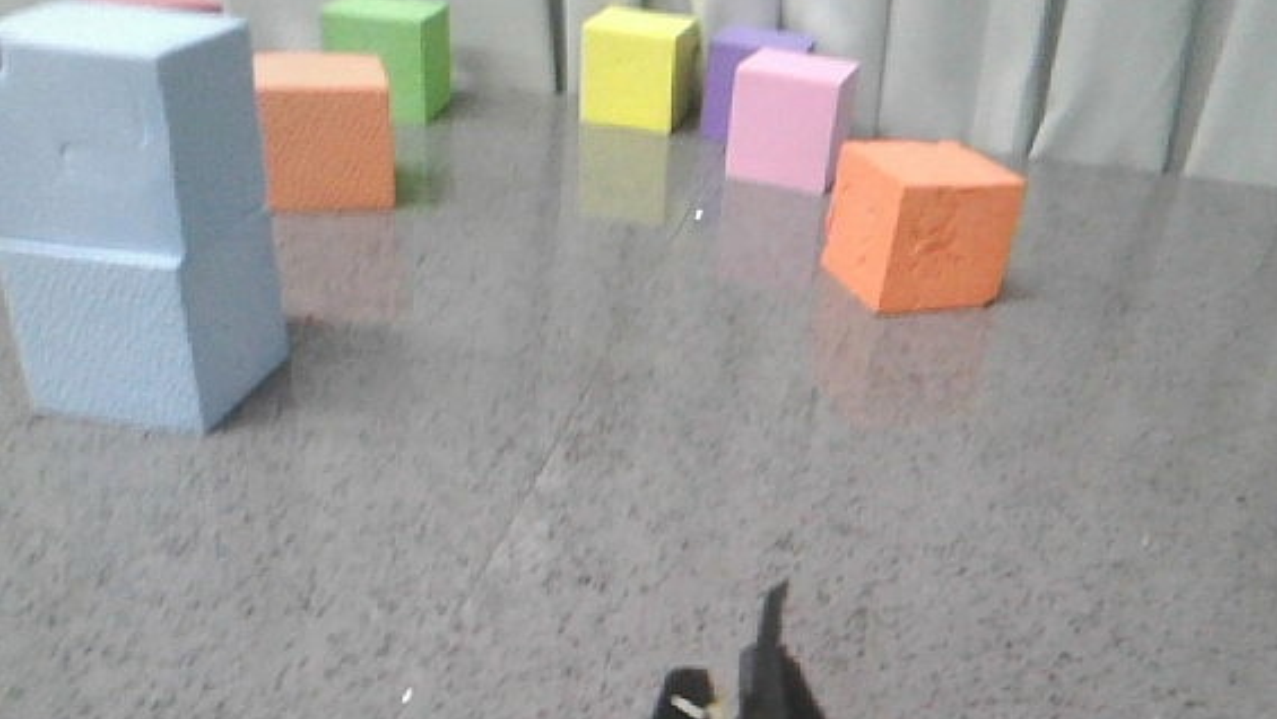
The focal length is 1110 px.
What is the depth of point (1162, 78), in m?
0.712
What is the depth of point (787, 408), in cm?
41.9
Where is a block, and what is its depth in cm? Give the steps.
Location: (925, 215)
Edge pixels: (830, 209), (1009, 246)
Apparent span = √((1009 - 830)² + (246 - 209)²) = 183 px
Actual span ≈ 8.4 cm
Depth = focal length × actual span / apparent span = 1110 × 8.4 / 183 = 51.0 cm
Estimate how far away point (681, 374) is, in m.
0.437
